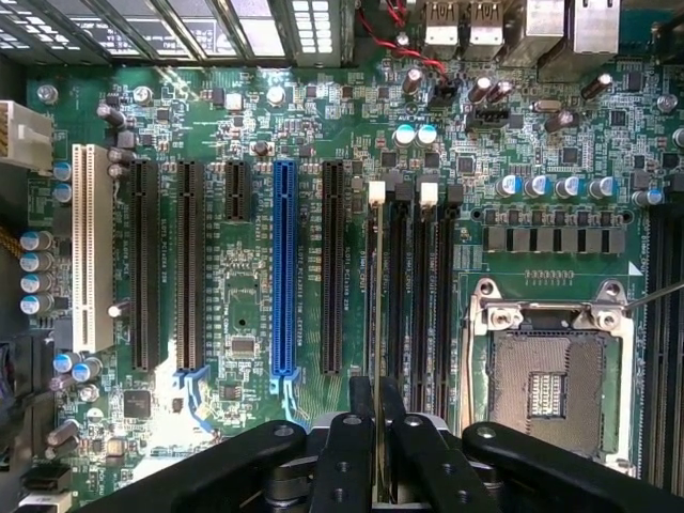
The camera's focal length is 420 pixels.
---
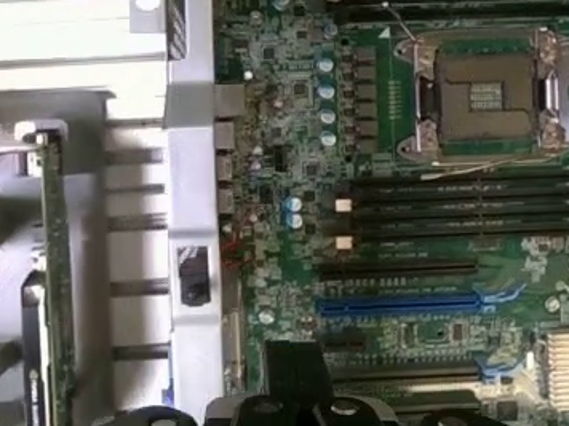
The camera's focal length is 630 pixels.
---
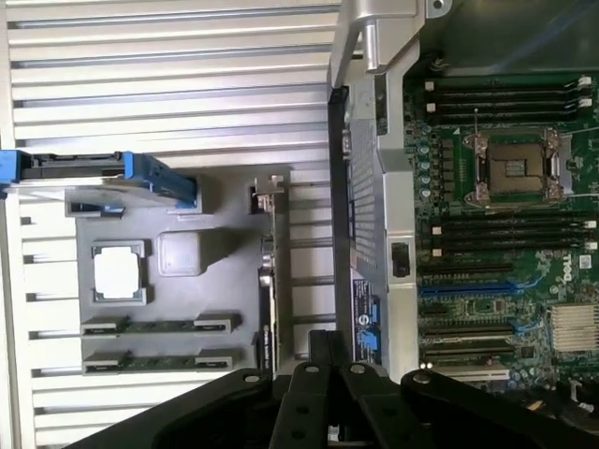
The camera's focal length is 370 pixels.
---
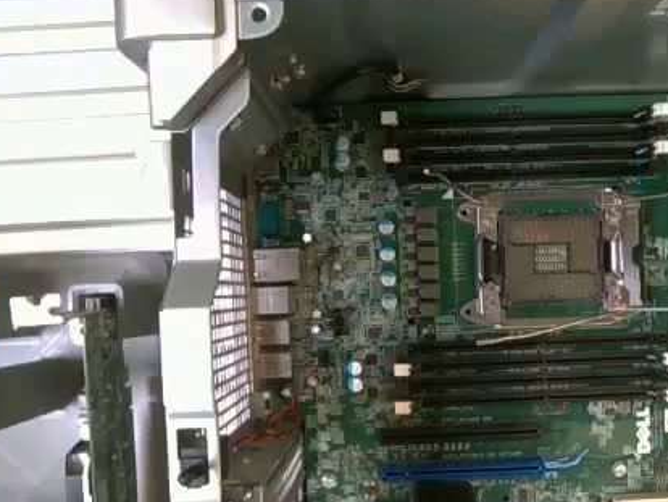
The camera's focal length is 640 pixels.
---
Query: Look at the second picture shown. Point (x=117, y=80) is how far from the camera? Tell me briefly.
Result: Roughly 36.7 cm from the viewpoint.
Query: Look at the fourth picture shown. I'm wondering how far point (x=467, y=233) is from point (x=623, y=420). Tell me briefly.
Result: Roughly 13.8 cm.
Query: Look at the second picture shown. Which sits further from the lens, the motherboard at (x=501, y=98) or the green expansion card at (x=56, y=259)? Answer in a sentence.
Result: I'd go with the motherboard.
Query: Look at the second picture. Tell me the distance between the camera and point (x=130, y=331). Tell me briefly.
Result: Close to 38.0 cm.
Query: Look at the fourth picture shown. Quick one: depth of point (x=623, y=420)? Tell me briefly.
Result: Approximately 33.6 cm.
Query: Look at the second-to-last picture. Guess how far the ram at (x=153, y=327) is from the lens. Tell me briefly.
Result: Depth: 36.2 cm.
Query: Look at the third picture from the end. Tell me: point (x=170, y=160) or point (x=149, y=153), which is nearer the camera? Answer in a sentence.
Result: Point (x=170, y=160) is in front.
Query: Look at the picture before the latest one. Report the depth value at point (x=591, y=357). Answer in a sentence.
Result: Its depth is about 36.1 cm.
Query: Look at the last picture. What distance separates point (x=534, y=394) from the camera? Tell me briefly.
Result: Roughly 34.0 cm.
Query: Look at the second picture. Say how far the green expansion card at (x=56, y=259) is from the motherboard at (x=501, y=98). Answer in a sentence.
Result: I'd say 25.8 cm.
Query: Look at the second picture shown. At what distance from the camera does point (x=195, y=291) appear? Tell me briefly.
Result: 20.9 cm or so.
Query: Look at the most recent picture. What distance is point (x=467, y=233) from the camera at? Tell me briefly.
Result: Somewhere near 35.2 cm.
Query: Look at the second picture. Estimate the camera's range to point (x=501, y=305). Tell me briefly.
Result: 37.3 cm, roughly.
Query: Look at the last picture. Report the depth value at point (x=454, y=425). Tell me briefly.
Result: About 34.5 cm.
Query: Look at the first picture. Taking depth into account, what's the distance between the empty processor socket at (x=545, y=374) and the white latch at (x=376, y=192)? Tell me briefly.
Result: Just about 10.9 cm.
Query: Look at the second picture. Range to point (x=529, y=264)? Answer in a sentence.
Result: I'd say 37.2 cm.
